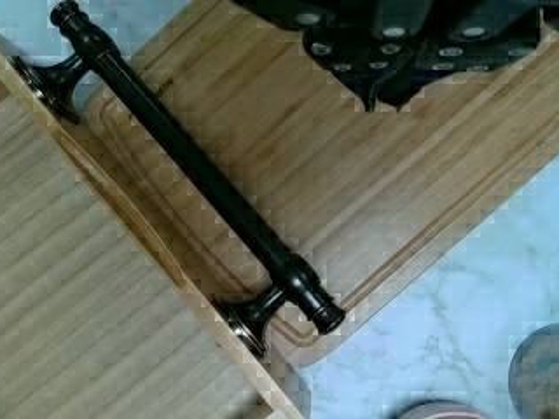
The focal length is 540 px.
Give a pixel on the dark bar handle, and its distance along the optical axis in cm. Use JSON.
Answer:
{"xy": [191, 161], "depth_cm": 37.6}

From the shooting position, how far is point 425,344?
0.426m

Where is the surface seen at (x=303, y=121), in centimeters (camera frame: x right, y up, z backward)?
(1.9, 7.2, -43.7)

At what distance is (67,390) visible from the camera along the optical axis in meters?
0.422

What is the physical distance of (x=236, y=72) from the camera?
444 mm

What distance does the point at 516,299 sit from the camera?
0.424 meters

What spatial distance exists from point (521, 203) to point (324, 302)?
188 millimetres

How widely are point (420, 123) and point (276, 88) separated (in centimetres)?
11.9

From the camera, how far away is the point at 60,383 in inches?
16.65

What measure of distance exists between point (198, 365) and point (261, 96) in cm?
22.0

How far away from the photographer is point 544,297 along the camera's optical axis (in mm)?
423

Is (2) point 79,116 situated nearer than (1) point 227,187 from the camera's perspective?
No

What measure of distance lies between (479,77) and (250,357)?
28.1cm

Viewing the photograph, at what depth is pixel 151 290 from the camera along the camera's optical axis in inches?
16.73

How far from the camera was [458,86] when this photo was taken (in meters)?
0.432

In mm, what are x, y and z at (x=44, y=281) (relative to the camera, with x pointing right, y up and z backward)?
(-188, -58, -431)

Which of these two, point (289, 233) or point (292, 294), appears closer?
point (292, 294)
